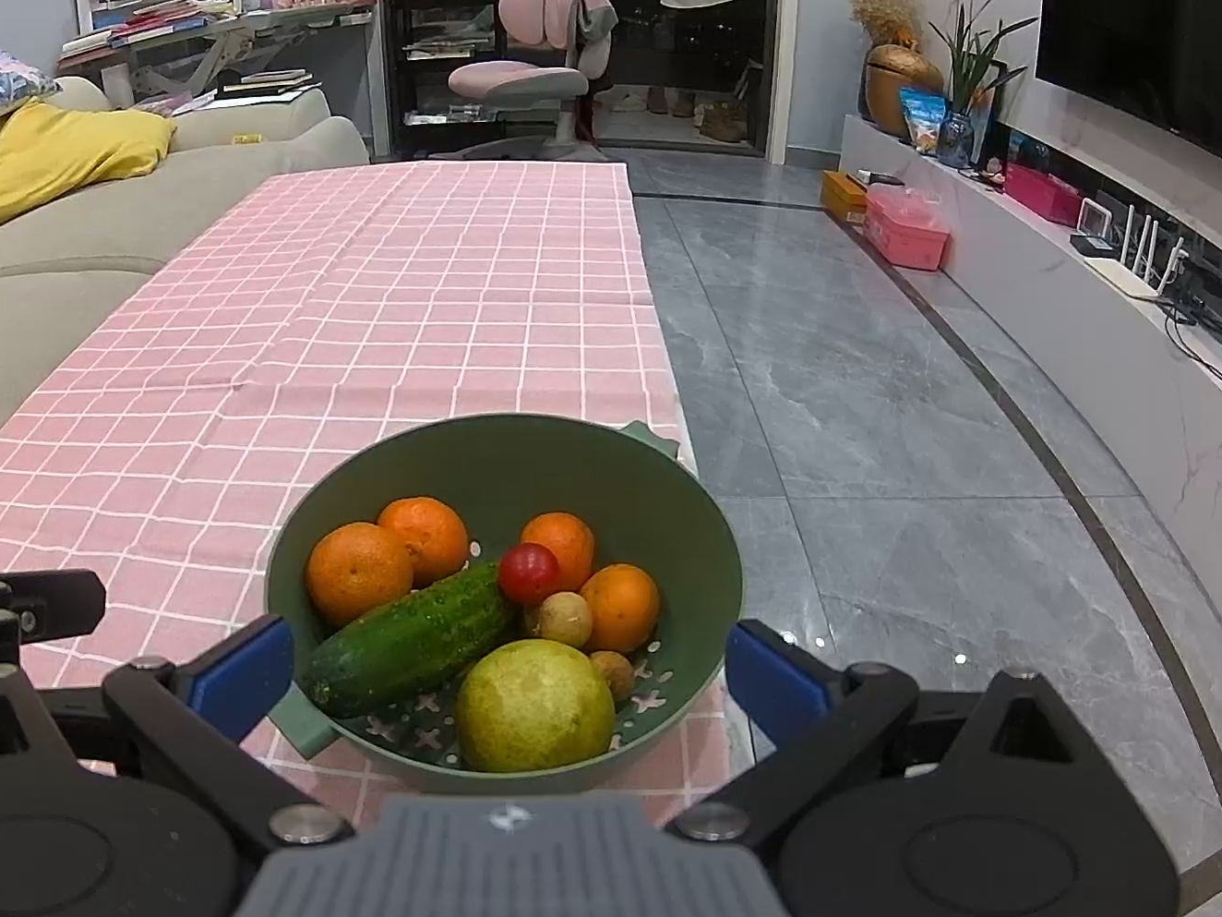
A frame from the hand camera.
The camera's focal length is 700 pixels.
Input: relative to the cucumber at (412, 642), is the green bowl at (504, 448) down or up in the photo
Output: up
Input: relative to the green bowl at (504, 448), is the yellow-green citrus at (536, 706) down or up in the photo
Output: down
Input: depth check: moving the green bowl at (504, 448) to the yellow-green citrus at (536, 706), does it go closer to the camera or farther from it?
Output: closer
